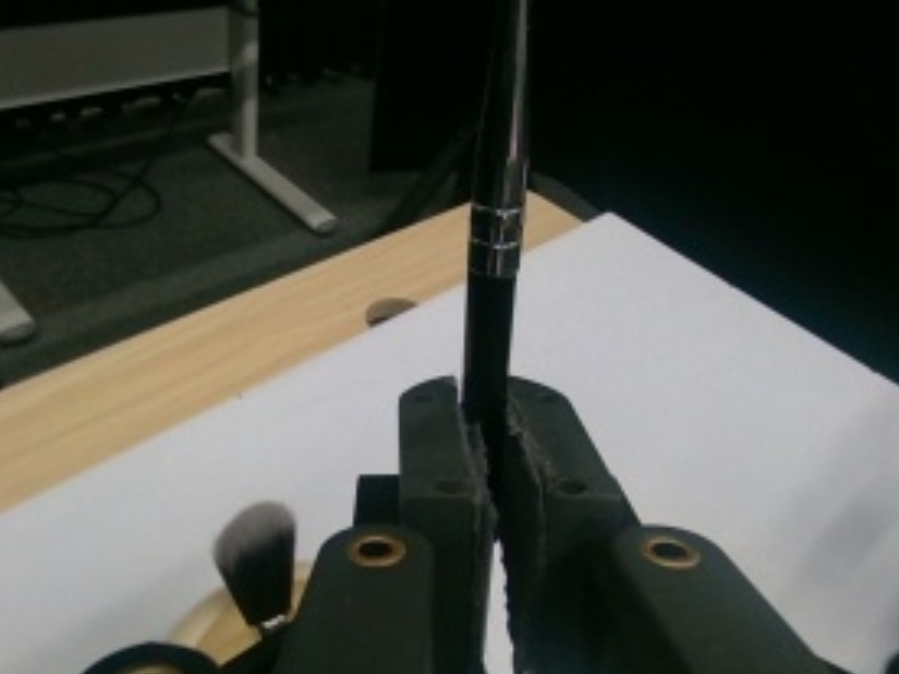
[request] In the real world, how long is the spoolie brush at column 253, row 548?
[reply] 3.6 centimetres
[request] What's the grasp width for the spoolie brush at column 253, row 548?
[reply] 2.2 centimetres
[request] what depth is the spoolie brush at column 253, row 548 at
[reply] 21.0 centimetres
